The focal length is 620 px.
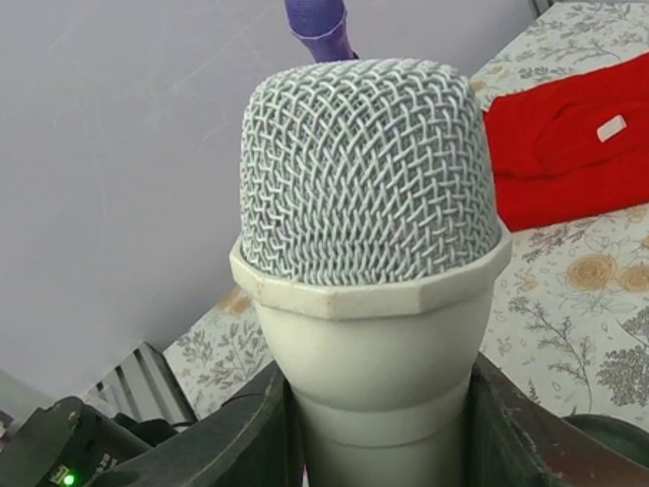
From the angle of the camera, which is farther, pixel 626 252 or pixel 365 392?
pixel 626 252

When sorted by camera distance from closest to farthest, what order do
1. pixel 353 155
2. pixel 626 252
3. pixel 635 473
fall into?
pixel 635 473
pixel 353 155
pixel 626 252

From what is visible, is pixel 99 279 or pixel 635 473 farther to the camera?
pixel 99 279

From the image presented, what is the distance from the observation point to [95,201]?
72.0cm

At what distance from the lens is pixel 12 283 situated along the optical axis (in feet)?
2.324

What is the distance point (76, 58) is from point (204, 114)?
0.139m

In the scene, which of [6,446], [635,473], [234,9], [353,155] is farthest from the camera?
[234,9]

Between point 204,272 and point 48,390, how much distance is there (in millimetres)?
229

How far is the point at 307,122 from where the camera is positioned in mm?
96

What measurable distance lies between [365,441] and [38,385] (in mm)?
742

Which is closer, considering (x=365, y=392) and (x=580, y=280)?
(x=365, y=392)

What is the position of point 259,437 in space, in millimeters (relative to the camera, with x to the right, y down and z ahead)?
(-10, 29, 92)

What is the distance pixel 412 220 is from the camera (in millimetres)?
94

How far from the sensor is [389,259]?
0.309 ft

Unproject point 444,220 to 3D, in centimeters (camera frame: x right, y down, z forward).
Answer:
(1.9, -0.3, 9.5)

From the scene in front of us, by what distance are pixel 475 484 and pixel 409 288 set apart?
0.039 metres

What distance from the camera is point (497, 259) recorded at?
0.099 meters

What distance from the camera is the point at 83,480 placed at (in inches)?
9.83

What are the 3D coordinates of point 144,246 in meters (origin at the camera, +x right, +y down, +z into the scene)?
(-0.210, 0.005, 0.757)

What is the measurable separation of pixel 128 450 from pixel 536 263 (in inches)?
14.82

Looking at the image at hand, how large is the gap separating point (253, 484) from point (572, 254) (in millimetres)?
480

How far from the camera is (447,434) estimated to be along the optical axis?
0.112 metres

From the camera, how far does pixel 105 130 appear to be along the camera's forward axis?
27.63 inches
